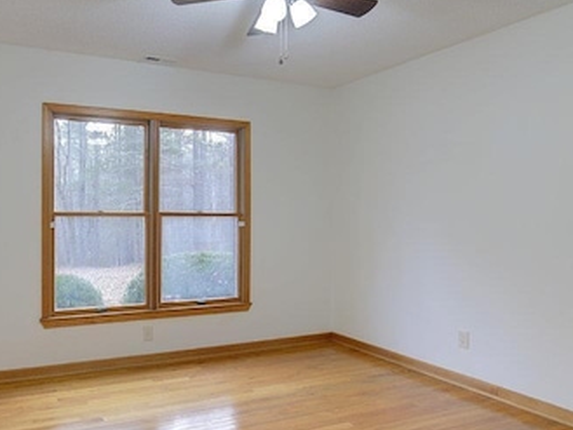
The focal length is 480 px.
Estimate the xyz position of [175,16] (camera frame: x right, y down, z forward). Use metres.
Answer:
(-0.75, -1.31, 3.13)

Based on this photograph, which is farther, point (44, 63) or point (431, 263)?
point (431, 263)

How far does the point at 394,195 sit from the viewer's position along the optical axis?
4613 mm

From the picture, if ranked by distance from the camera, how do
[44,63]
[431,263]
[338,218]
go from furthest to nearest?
[338,218]
[431,263]
[44,63]

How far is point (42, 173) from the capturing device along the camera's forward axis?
3496 mm

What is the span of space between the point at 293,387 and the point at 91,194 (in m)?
2.22

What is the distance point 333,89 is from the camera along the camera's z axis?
17.2 feet

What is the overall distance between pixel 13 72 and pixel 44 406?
8.15 feet

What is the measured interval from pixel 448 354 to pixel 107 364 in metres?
2.72

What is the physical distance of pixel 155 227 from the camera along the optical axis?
13.4ft

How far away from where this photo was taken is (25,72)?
343cm

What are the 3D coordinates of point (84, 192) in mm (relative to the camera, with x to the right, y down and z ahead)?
(-1688, -190, 3760)

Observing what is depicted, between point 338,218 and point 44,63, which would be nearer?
point 44,63

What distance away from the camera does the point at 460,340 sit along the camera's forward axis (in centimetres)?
404

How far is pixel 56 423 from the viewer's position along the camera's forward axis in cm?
271

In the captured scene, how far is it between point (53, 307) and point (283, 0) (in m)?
2.77

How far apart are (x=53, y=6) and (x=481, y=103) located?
3.09 m

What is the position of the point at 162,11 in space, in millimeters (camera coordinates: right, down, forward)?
(-813, -1319, 3038)

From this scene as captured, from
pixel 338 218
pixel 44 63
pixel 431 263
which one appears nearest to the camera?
pixel 44 63

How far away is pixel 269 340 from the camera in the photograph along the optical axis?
4.71 metres

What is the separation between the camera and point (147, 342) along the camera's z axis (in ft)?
13.1

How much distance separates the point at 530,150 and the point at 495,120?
341mm
